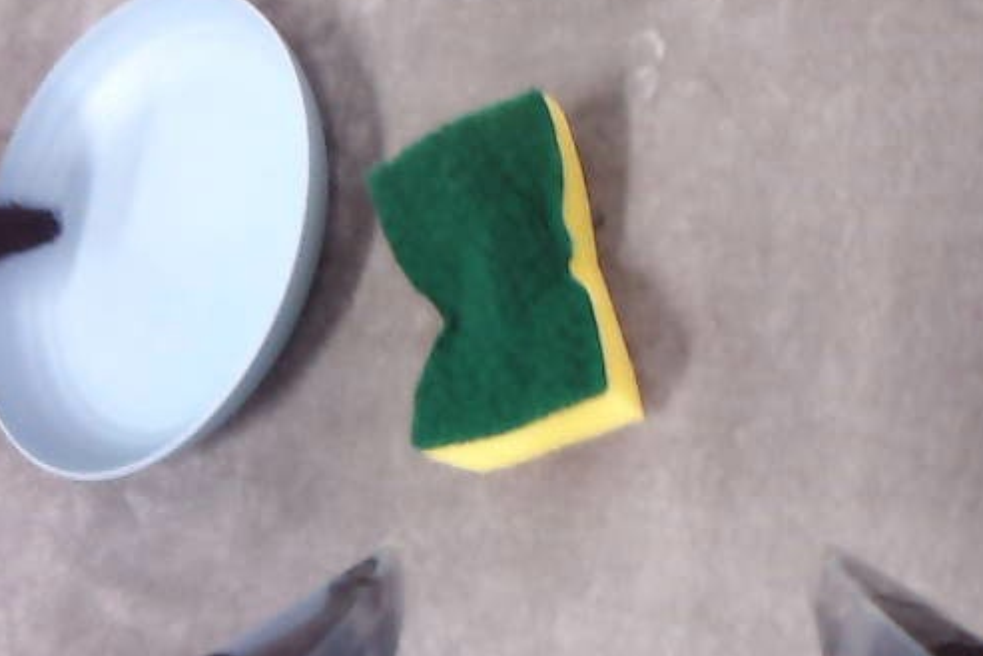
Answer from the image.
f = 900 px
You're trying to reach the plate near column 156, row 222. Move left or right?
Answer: Left.
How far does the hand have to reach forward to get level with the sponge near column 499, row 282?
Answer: 13.9 centimetres.
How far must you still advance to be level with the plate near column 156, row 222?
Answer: 26.9 centimetres.
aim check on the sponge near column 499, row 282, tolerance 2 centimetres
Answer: No.
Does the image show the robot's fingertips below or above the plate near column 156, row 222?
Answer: Below.
